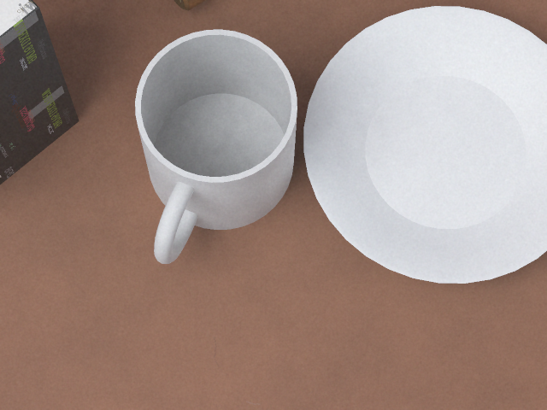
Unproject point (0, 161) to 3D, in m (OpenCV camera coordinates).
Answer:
(-0.150, -0.024, 0.856)

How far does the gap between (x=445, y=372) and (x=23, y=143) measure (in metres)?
0.27

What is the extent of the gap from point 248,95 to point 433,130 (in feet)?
0.35

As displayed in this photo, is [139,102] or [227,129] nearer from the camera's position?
[139,102]

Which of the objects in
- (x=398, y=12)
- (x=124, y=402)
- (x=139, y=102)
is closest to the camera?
(x=139, y=102)

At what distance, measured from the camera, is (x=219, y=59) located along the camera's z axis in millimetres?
844

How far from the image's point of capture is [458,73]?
900 mm

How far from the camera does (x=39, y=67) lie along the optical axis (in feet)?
2.60

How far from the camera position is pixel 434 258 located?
859 mm

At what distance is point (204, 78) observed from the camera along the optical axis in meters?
0.87

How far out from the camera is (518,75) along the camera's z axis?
893mm

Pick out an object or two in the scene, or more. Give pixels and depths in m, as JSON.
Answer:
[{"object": "mug", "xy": [215, 131], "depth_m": 0.890}]

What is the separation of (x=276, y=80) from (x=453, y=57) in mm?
124

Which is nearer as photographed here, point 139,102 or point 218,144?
point 139,102

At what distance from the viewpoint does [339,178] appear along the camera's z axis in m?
0.87

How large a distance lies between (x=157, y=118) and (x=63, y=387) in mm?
158

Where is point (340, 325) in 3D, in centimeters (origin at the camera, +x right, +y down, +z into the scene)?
(3.7, 6.7, 86.4)

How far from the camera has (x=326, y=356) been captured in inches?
33.82
